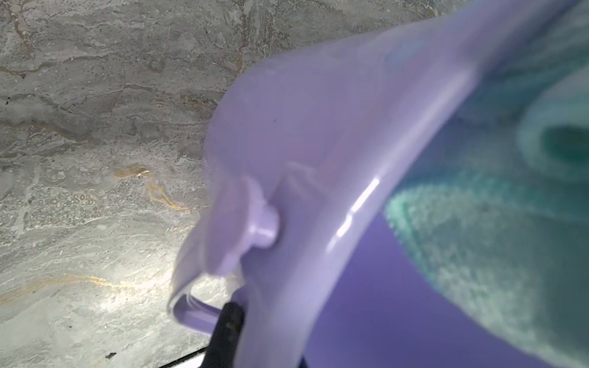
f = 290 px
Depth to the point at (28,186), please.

Around 20.0 cm.

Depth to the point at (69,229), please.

Around 21.3 cm.

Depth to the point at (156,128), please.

Around 23.0 cm.

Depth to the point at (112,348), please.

Around 23.3 cm.

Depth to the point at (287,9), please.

Around 26.6 cm.

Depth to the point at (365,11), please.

Around 30.1 cm.

